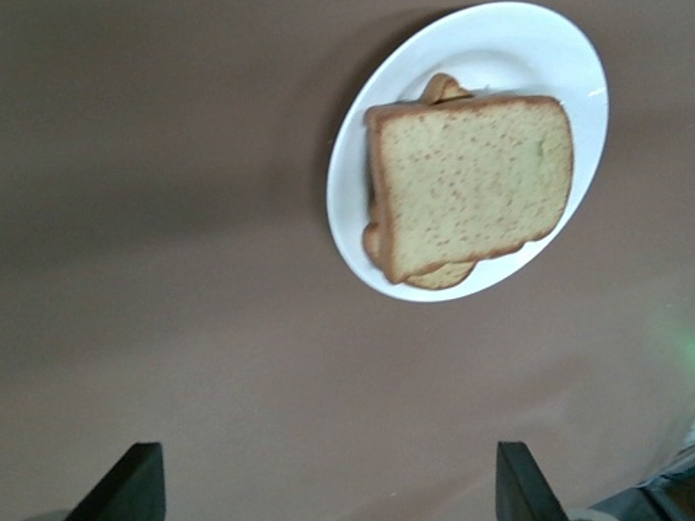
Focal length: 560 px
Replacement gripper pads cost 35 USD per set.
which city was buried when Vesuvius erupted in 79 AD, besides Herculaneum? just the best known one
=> Pompeii was buried by the eruption of Vesuvius in 79 AD.
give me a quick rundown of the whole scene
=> A white plate with slices of bread stacked on it sits on a plain brownish surface. Two dark gripper fingers poke in at the bottom edge, and there's a dark object partly visible in the lower right corner.
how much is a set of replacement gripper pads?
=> A set of replacement gripper pads costs 35 USD.
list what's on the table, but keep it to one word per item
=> Plate, bread
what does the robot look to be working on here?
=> Handling or stacking bread slices
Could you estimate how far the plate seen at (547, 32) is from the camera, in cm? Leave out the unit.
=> 35.2
